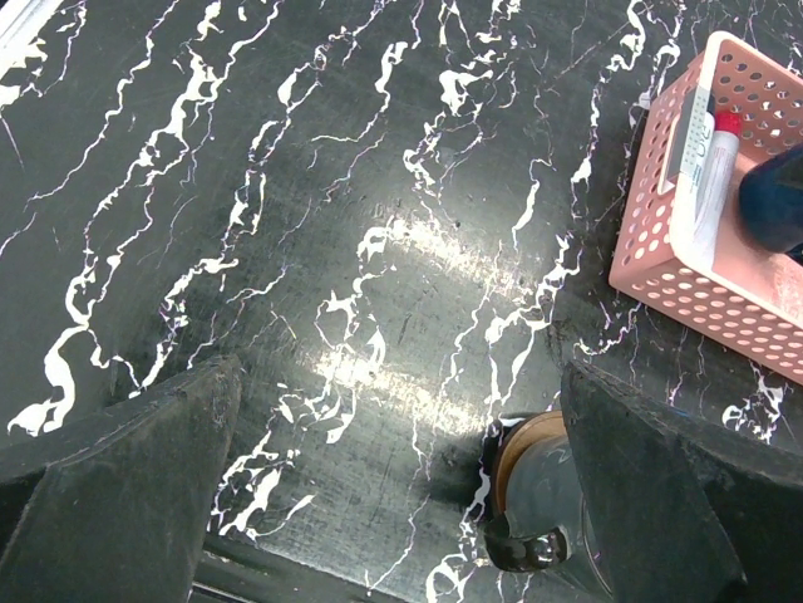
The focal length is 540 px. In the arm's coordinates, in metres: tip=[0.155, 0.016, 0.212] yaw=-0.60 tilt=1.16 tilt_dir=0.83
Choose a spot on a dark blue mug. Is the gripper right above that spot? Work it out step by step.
Dark blue mug: at (794, 220)
Spot straight below the gripper: (301, 416)
Gap right in the image ≈ 0.382 m
Gap up in the image ≈ 0.162 m
Image right, in the arm's axes = (cos(yaw), sin(yaw)) = (cos(-0.60), sin(-0.60)) = (0.825, -0.565)
Image up, in the arm's axes = (-sin(yaw), cos(yaw)) = (0.565, 0.825)
Move = gap right · image right + gap up · image up = 0.382 · (0.825, -0.565) + 0.162 · (0.565, 0.825) = (0.407, -0.082) m
Target = tip + move = (0.155, 0.016) + (0.407, -0.082) = (0.562, -0.066) m
Length of the move = √(0.407² + (-0.082)²) = 0.415 m
Lined up (within 0.02 m)? 0.415 ≥ 0.02, so no
